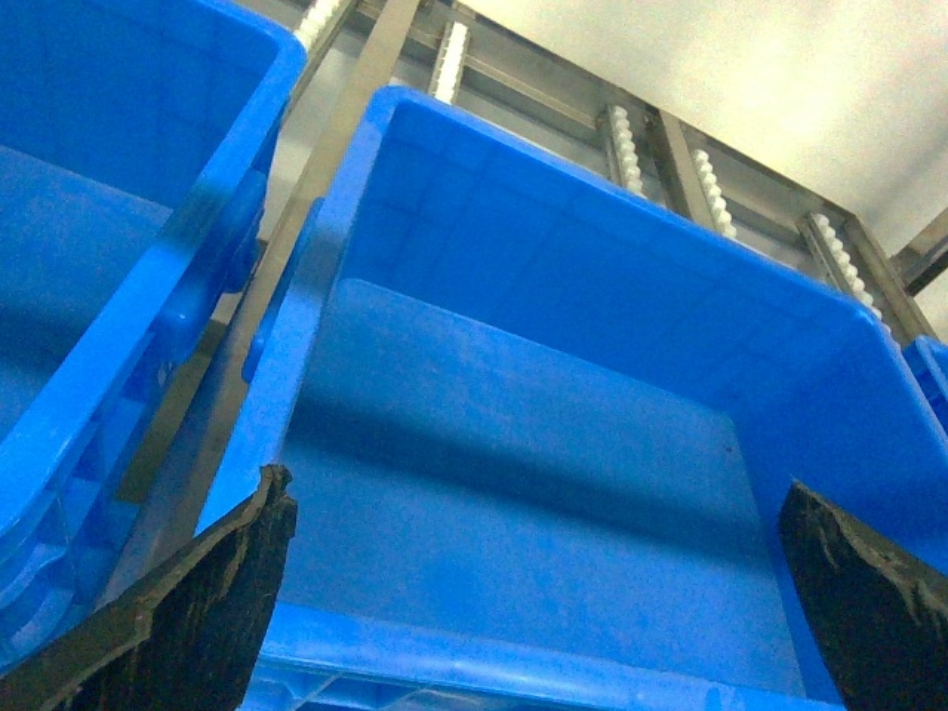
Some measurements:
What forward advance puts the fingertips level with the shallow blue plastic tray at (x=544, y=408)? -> about 32.9 centimeters
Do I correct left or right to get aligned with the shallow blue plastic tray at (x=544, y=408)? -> right
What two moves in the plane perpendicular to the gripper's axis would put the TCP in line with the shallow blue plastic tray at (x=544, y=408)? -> 3.6 centimeters to the right, then 20.0 centimeters down
